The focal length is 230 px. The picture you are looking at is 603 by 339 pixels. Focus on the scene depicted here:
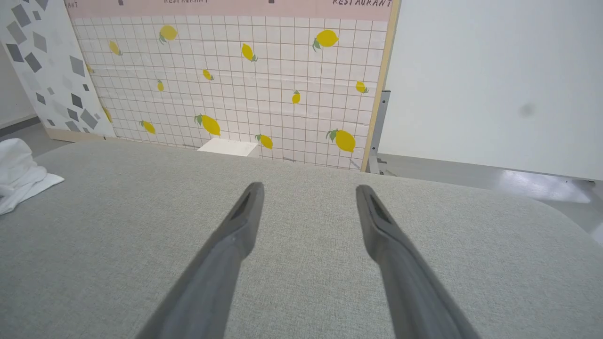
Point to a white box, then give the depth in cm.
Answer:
[228, 146], 100.5 cm

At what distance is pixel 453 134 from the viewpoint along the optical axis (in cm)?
100.0

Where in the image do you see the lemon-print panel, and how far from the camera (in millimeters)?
(235, 70), 882 millimeters

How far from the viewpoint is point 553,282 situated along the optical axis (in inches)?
9.94

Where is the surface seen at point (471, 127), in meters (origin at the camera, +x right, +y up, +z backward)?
(0.723, 0.180, -0.970)

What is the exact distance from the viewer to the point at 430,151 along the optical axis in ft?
3.481

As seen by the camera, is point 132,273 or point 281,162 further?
point 281,162

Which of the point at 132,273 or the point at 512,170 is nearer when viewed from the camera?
the point at 132,273

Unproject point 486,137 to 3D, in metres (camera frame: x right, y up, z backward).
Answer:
(0.795, 0.139, -0.977)

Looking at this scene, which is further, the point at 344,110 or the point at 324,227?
the point at 344,110

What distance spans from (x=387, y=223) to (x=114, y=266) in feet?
0.981

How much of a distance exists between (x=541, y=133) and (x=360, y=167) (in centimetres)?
76.6

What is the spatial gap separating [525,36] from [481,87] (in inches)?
8.08

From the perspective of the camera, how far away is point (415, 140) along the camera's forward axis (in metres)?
1.049

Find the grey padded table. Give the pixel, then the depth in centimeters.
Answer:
(118, 245), 27.0 centimeters

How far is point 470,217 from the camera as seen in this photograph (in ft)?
1.122

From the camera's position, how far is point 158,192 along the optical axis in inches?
14.03

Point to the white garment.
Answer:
(19, 174)

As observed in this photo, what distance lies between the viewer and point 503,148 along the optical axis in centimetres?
98.7

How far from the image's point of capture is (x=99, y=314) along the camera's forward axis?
20.7 centimetres

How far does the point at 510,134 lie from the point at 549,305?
0.997 meters
